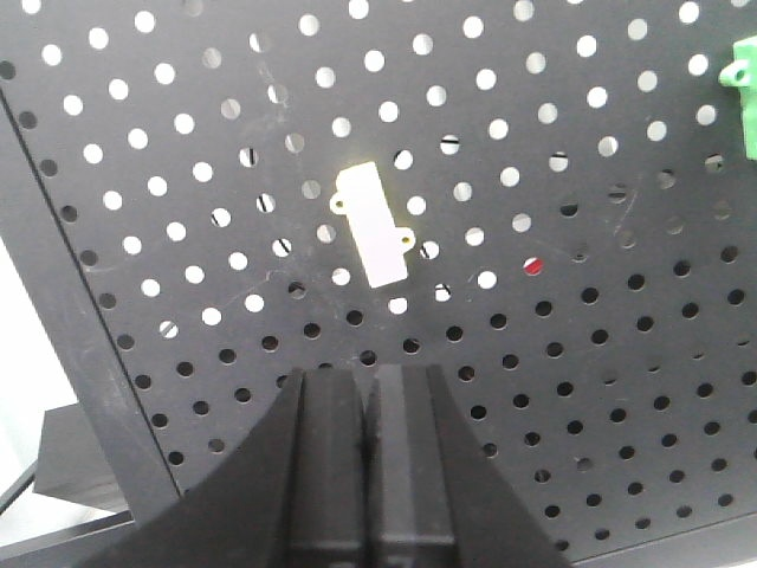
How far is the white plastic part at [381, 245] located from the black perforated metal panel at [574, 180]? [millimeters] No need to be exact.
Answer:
About 66 millimeters.
